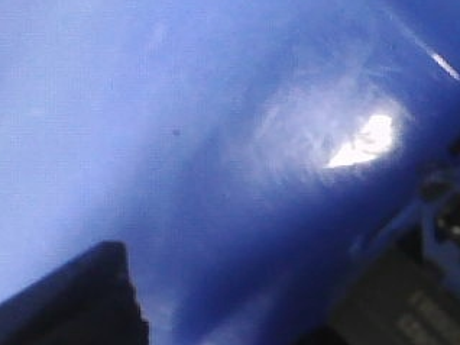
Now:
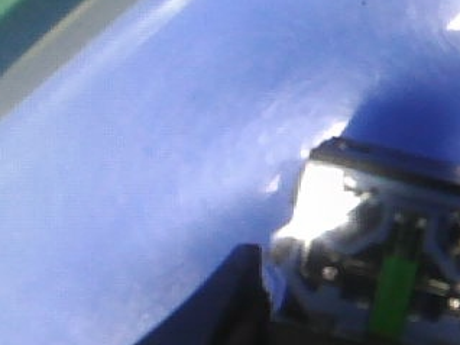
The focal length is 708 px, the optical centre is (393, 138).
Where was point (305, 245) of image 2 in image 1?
moved
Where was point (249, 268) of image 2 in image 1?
on the gripper
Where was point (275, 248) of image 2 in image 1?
moved
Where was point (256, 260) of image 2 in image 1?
on the gripper
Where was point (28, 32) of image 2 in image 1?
out of view
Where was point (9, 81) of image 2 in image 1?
out of view
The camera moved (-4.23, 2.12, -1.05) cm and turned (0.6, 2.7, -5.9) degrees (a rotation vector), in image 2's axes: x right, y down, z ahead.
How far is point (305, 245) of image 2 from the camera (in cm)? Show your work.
Same point in image 1: it moved, so can't triangulate
Depth ≈ 10.3 cm
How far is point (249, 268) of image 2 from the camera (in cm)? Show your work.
Same point in image 1: it moves with the camera, so can't triangulate
Depth ≈ 11.2 cm
